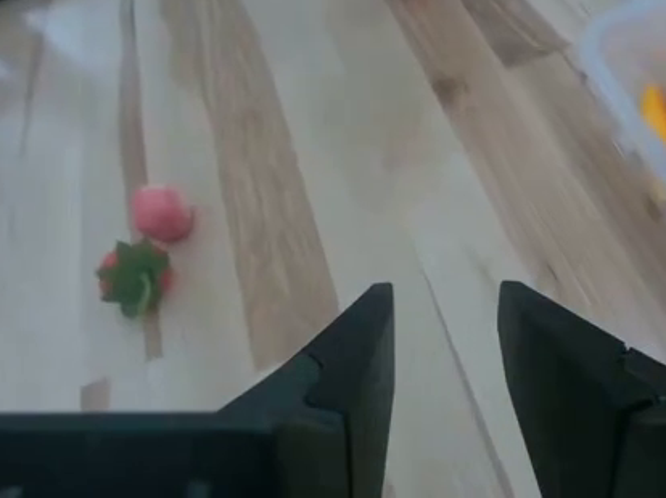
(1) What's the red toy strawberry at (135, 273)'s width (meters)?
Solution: 0.033 meters
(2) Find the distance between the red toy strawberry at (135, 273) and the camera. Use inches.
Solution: 9.9 inches
